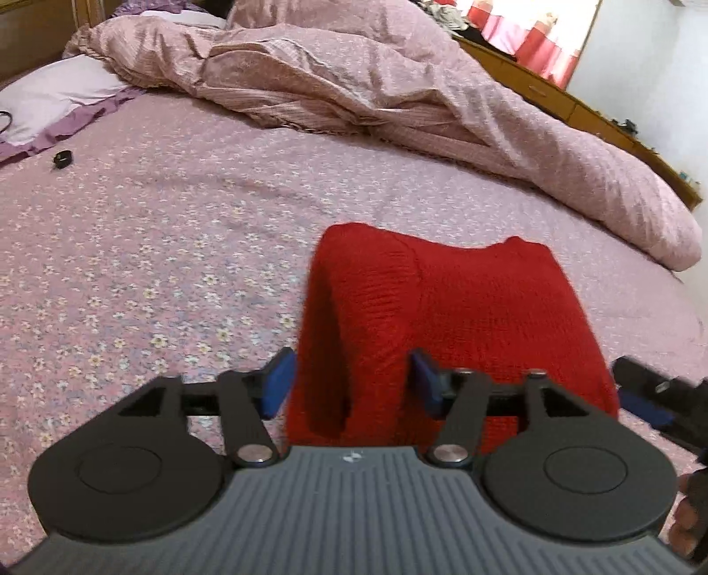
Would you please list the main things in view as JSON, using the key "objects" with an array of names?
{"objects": ["bed", "patterned sheet", "pink blanket", "red folded fabric item", "white pillow", "small black object", "wooden furniture", "red and white curtain", "black gripper"]}
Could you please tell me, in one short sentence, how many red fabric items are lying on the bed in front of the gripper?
There is one red fabric item lying on the bed.
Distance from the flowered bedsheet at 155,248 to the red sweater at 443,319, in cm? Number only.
23.5
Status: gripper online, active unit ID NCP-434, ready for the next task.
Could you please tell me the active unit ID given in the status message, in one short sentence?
The active unit ID is NCP-434.
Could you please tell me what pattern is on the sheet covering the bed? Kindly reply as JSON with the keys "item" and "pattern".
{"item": "bed sheet", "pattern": "small flowers"}
